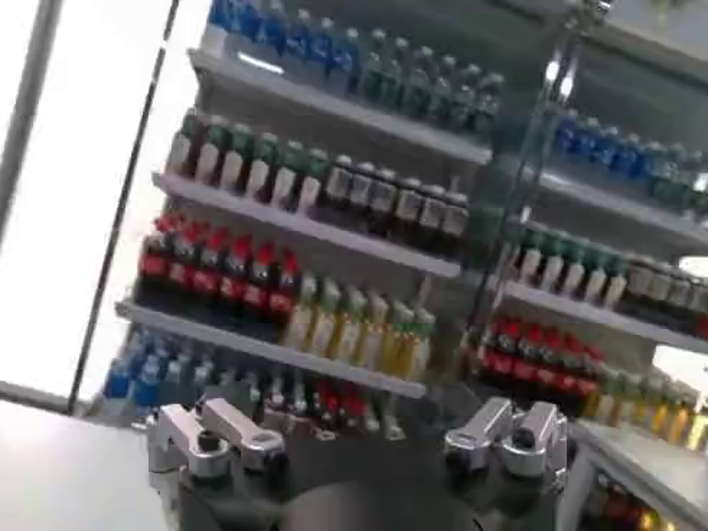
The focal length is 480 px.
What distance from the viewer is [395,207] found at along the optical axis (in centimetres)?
138.5

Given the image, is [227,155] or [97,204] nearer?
[227,155]

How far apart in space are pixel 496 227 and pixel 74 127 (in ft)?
5.136

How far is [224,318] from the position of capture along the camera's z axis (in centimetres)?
130.6

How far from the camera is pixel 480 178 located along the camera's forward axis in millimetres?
1439

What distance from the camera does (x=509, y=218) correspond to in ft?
4.116

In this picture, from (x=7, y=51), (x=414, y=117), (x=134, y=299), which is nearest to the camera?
(x=134, y=299)

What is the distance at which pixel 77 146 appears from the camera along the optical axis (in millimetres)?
1745

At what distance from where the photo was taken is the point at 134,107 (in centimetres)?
176.6

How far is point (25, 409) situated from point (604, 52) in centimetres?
160.0

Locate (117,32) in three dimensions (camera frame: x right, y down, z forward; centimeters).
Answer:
(-88.7, -87.3, 172.6)

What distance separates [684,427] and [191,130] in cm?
173.6

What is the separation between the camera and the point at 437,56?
1399 millimetres

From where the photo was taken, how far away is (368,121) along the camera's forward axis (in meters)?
1.318

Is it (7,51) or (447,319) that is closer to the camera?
(447,319)

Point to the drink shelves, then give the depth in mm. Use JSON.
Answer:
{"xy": [336, 218], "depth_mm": 1377}

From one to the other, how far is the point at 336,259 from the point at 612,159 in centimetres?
90.9

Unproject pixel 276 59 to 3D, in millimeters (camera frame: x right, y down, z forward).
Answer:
(-219, -575, 1323)
